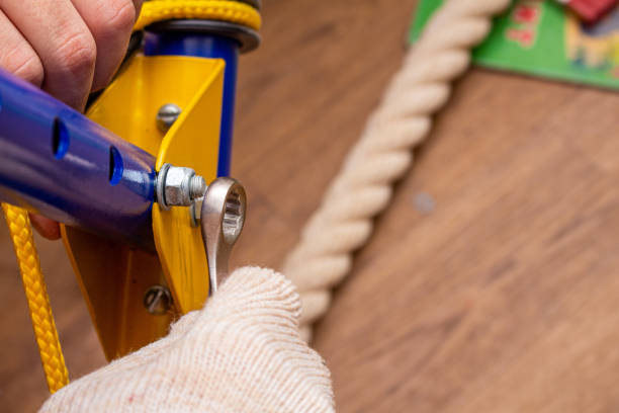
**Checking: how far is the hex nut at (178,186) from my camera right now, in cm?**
34.4 cm

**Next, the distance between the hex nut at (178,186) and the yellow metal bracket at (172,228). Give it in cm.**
2.1 cm

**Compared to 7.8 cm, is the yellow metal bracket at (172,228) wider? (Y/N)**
N

